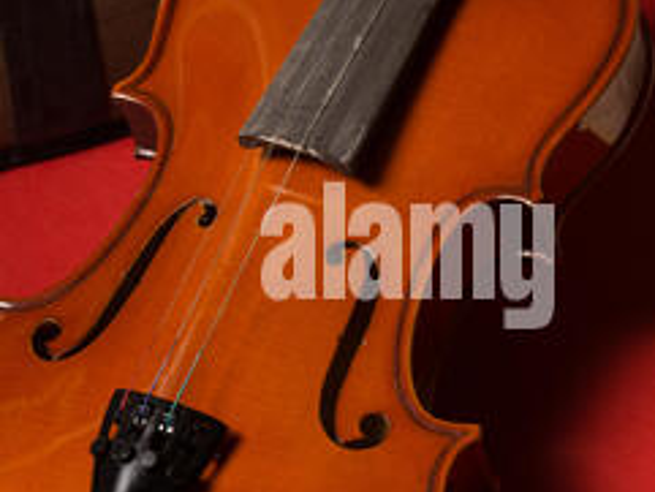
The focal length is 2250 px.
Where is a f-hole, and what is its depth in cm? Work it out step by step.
Position in the image: (346, 357)
Edge pixels: (349, 449), (357, 243)
Span in pixels = sqrt((357 - 349)^2 + (449 - 243)^2) = 206 px
Real span ≈ 7.9 cm
Distance from the camera = focal length * real span / span in pixels = 2250 * 7.9 / 206 = 86.3 cm
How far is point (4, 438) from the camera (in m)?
0.87
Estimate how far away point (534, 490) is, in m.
0.99
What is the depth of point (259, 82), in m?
0.96
